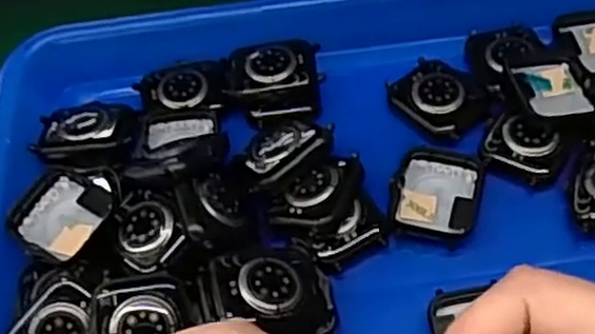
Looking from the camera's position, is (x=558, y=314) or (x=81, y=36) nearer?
(x=558, y=314)

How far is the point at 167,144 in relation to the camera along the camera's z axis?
0.35 m

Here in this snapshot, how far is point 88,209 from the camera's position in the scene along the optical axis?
12.85 inches

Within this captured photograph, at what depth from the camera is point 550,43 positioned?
1.243 feet

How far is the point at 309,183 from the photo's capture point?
0.33 meters

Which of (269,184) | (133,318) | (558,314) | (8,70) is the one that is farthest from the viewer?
(8,70)

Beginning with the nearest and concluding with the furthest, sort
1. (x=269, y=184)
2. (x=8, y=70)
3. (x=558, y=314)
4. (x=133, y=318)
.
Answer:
(x=558, y=314), (x=133, y=318), (x=269, y=184), (x=8, y=70)

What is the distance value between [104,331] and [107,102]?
0.430 ft

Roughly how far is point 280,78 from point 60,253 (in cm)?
12.7

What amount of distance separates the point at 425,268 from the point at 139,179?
0.416 ft

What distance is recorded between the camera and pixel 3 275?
0.31m

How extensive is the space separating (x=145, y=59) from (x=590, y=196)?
232mm

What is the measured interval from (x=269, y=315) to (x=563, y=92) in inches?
6.92

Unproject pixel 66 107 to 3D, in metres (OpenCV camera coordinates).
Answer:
(-0.114, -0.029, 0.380)

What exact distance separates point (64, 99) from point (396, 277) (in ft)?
0.62

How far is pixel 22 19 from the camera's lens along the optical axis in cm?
174.6

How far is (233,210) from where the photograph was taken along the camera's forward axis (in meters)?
0.32

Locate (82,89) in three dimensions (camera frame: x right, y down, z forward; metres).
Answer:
(-0.110, -0.040, 0.393)

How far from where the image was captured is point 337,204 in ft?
1.05

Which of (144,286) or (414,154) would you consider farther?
(414,154)

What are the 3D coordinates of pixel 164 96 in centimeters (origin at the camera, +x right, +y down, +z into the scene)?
(-6.4, -3.4, 37.1)

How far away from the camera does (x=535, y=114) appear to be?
1.096 feet

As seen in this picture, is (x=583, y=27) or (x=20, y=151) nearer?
(x=20, y=151)
